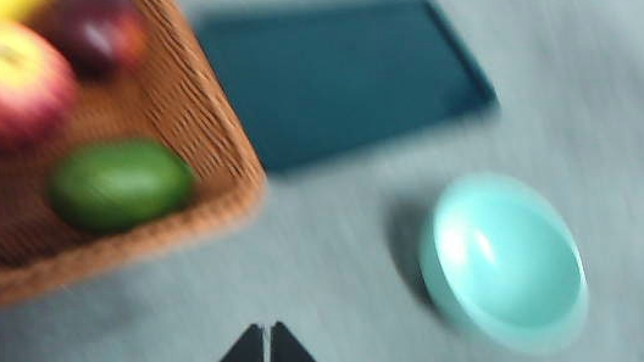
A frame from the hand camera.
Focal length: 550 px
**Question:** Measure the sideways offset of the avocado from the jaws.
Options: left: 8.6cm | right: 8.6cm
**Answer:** left: 8.6cm

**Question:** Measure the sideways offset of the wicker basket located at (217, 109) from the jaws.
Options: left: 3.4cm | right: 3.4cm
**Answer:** left: 3.4cm

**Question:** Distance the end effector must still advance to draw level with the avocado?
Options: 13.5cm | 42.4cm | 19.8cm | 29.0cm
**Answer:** 19.8cm

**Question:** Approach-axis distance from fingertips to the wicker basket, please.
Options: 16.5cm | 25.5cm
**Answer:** 25.5cm

